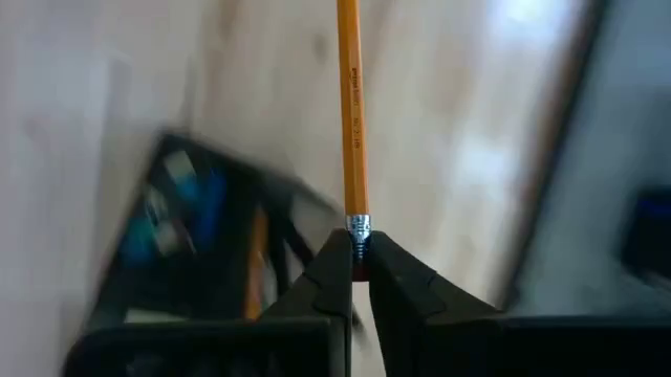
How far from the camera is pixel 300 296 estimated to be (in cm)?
6.4

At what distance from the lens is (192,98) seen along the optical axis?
0.216 m

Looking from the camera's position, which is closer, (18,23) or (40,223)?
(18,23)

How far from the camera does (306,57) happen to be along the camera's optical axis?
0.783 ft

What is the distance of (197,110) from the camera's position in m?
0.219

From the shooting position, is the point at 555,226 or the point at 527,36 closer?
the point at 527,36

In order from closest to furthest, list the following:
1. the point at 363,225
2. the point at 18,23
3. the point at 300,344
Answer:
the point at 300,344 → the point at 363,225 → the point at 18,23

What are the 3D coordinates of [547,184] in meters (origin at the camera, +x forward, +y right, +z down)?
(0.370, 0.233, -0.002)

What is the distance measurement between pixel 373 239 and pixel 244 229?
159 mm

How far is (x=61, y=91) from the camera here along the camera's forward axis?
0.189m

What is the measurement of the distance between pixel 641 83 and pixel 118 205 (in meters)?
0.540

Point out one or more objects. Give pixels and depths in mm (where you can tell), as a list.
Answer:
- orange pencil [352, 115]
- metal ferrule [358, 226]: 99 mm

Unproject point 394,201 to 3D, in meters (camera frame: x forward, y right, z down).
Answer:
(0.298, 0.053, 0.013)

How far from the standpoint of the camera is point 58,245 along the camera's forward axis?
0.675 ft

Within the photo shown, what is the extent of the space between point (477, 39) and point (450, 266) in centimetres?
21.4

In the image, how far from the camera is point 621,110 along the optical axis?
39.0cm

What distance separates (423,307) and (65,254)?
234 mm

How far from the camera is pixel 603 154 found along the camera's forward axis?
39.5cm
